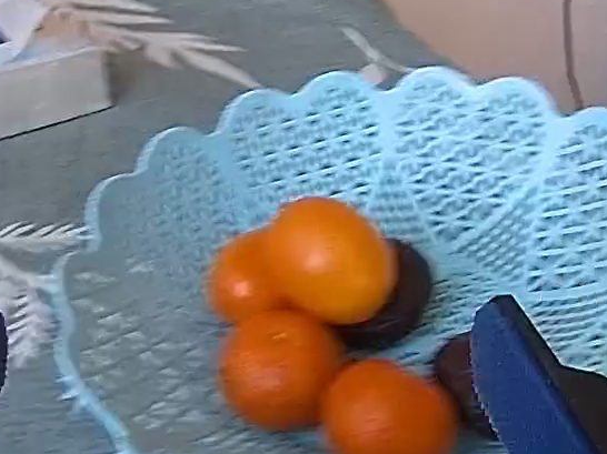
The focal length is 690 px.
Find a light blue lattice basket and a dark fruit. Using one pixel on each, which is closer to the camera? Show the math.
Light blue lattice basket: at (527, 202), depth ≈ 26.2 cm
Dark fruit: at (397, 318), depth ≈ 21.8 cm
Compare the depths: 21.8 < 26.2
Closer to the camera: dark fruit
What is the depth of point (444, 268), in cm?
26.2
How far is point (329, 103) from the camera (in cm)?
30.2
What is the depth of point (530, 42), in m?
1.40
